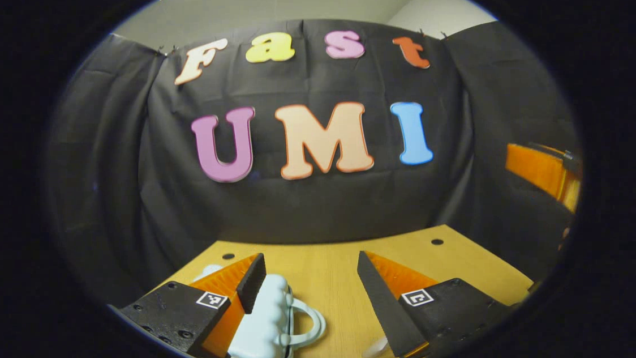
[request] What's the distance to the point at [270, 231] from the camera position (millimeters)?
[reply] Looks like 707 millimeters.
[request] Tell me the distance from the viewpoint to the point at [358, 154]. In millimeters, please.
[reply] Its depth is about 645 millimeters.
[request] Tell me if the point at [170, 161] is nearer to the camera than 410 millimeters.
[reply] no
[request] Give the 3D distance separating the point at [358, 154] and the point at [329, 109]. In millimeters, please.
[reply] Best guess: 219 millimeters.
